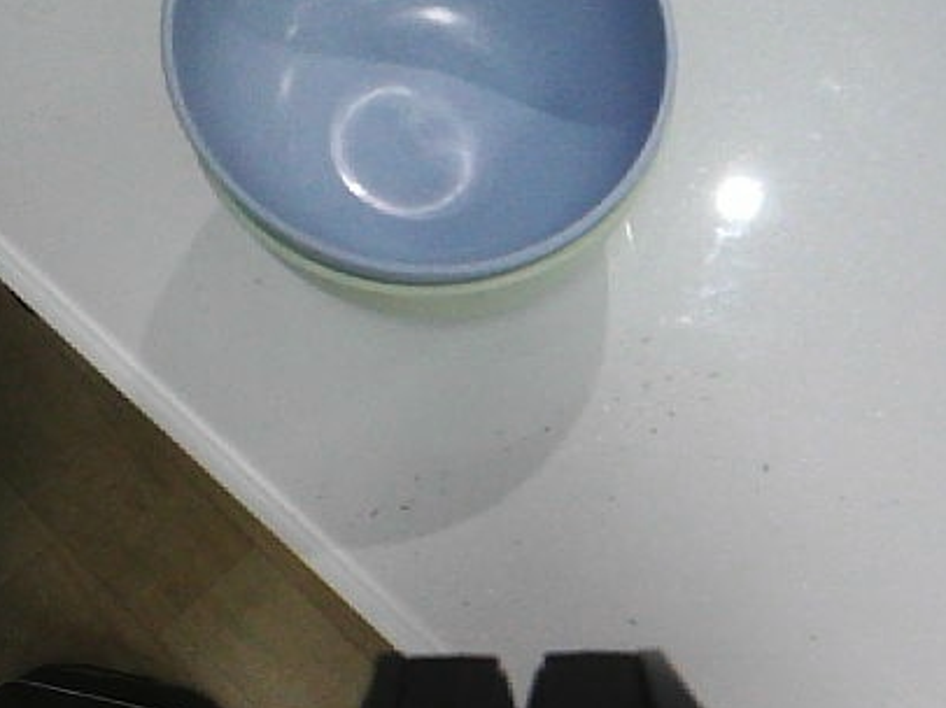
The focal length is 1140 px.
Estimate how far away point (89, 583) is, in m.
1.11
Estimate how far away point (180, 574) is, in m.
1.11
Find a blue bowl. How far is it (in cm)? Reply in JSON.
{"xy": [422, 87], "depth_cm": 36.7}
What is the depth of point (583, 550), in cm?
33.1
